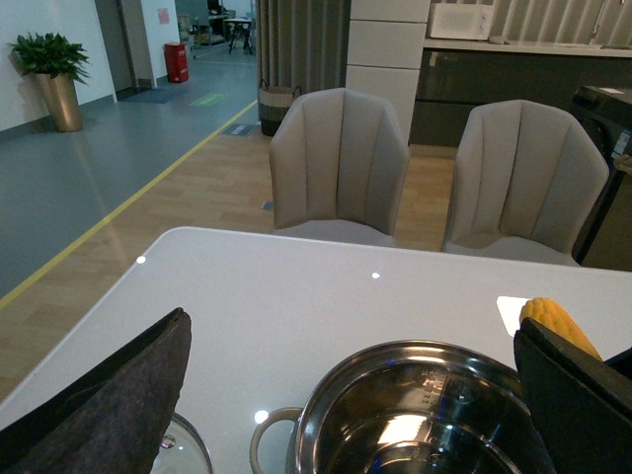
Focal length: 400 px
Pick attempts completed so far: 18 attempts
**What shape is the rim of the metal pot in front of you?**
Round

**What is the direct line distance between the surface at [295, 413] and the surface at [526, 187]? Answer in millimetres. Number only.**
1207

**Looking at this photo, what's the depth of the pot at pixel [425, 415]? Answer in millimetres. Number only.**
394

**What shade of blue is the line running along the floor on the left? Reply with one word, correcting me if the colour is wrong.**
Yellow

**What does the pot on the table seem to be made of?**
It seems to be made of shiny metal, like stainless steel.

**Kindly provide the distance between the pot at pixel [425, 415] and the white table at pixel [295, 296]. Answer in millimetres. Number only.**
328

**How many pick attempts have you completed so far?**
I have completed 18 pick attempts so far.

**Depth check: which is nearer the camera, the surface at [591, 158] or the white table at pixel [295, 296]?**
white table at pixel [295, 296]

